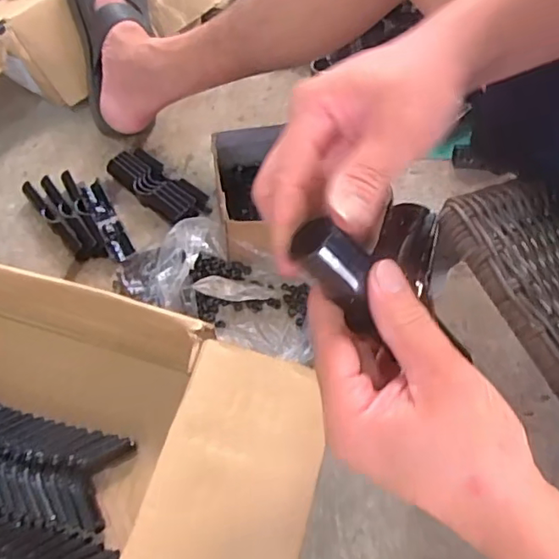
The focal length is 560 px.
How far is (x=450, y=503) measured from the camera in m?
0.26

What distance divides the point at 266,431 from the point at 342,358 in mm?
217

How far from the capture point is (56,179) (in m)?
0.77

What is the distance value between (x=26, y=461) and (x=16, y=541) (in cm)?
7.0

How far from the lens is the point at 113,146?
79.0 centimetres

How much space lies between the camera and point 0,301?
64.0cm

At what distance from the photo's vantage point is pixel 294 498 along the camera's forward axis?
45.9 cm

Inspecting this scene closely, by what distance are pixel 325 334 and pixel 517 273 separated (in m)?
0.25

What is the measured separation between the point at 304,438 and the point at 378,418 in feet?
0.74

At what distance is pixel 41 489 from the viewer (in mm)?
563

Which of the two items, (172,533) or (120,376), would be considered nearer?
(172,533)

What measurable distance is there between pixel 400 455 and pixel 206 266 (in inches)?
18.25

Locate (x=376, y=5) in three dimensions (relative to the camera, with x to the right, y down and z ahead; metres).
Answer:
(0.097, -0.275, 0.540)

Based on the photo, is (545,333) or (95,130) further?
(95,130)

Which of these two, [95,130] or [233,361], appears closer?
[233,361]

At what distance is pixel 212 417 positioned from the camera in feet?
1.57

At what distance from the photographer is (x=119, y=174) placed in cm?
75.0

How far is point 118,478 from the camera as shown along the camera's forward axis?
0.59 meters

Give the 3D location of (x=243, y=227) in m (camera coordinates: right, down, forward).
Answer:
(-0.040, -0.059, 0.620)

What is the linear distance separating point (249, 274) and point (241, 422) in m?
0.25

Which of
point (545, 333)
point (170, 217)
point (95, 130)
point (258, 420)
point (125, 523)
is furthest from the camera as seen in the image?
point (95, 130)

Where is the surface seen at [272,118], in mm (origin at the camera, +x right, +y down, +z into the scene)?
(-10, -238, 810)

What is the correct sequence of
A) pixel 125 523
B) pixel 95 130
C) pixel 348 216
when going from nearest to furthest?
pixel 348 216 < pixel 125 523 < pixel 95 130
